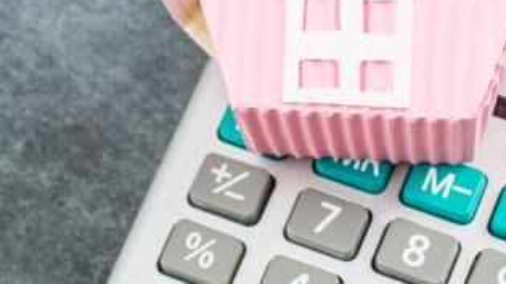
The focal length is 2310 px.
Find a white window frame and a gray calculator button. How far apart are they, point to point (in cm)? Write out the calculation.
White window frame: pixel (349, 44), depth ≈ 39.6 cm
Gray calculator button: pixel (232, 188), depth ≈ 42.7 cm
Offset in the image plane ≈ 3.5 cm
Depth offset = 42.7 - 39.6 = 3.1 cm
Straight-line distance = √(offset in the image plane² + depth offset²) = √(3.5² + 3.1²) = 4.7 cm
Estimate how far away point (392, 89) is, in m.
0.394
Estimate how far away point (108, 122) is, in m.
0.487
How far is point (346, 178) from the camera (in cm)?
42.5
